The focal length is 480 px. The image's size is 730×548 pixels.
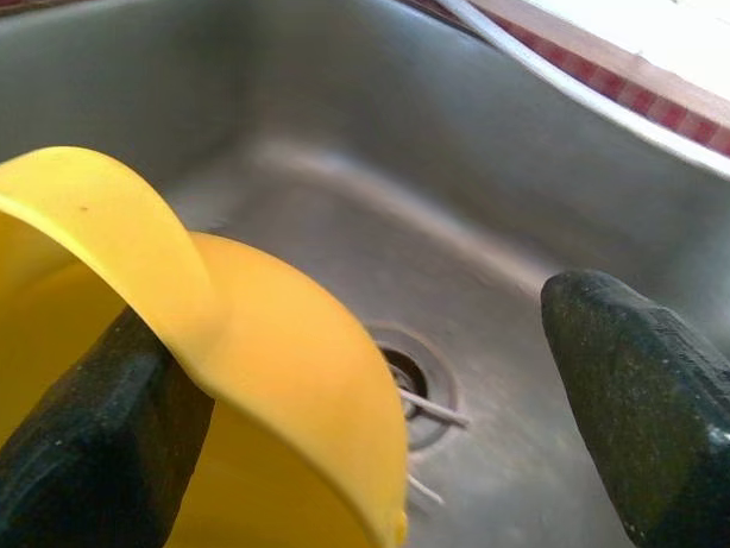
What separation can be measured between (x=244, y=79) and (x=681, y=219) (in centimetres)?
29.1

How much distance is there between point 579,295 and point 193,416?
0.067 meters

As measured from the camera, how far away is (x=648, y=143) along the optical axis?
0.903 feet

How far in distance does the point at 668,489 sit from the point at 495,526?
9.32 inches

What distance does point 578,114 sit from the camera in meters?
0.284

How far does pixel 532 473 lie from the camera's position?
289 mm

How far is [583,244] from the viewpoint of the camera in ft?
1.085

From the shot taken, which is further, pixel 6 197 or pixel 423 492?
pixel 423 492

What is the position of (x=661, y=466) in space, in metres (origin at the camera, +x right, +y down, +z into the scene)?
(0.039, 0.025, 0.063)

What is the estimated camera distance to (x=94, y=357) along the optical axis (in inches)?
2.50

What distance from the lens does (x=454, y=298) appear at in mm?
355

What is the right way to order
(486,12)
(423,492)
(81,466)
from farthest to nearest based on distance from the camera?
(486,12)
(423,492)
(81,466)

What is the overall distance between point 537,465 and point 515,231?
0.160 metres

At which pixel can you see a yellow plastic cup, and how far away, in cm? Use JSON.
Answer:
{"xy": [256, 380], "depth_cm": 6.8}

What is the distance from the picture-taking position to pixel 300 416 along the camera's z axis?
7.0cm

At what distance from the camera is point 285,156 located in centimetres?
36.2

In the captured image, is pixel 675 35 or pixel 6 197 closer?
pixel 6 197

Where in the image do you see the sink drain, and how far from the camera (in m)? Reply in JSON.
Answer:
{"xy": [415, 380], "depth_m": 0.307}

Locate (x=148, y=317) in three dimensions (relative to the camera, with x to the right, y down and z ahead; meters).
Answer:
(-0.029, 0.006, 0.062)
